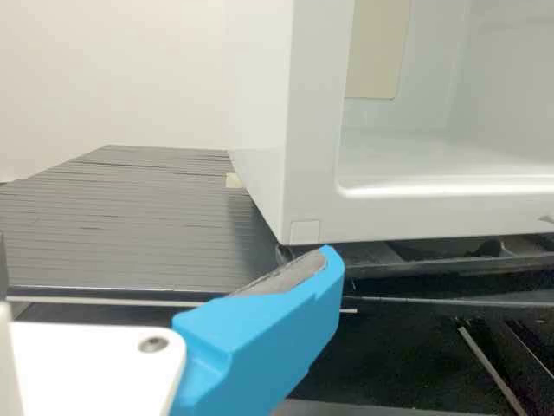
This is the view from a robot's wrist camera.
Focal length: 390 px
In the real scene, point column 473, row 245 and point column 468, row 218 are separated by 1.5 inches, point to point.
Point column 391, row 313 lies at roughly 10.6 inches from the camera.
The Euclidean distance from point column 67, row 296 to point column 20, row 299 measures 1.3 inches.
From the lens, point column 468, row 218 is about 10.4 inches away.
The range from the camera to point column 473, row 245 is 11.4 inches.
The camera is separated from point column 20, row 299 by 10.9 inches.
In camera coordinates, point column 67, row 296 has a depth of 11.0 inches.
